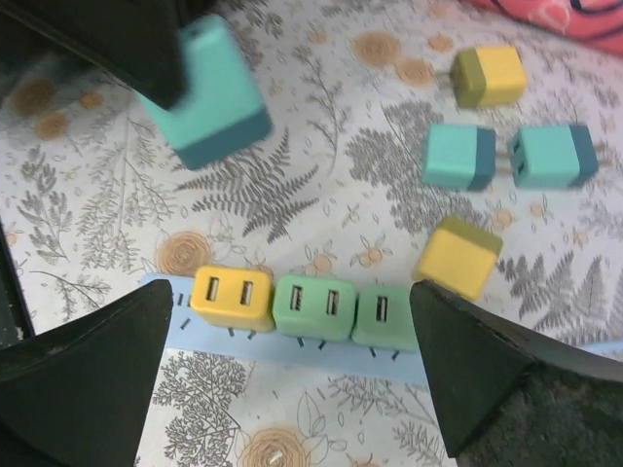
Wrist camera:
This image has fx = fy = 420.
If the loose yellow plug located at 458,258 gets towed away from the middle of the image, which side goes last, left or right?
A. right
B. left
B.
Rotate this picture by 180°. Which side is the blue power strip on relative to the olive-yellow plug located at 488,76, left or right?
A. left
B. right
B.
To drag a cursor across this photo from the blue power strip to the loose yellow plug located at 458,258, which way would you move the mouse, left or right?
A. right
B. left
A.
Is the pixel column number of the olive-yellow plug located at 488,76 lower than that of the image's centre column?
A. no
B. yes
A.
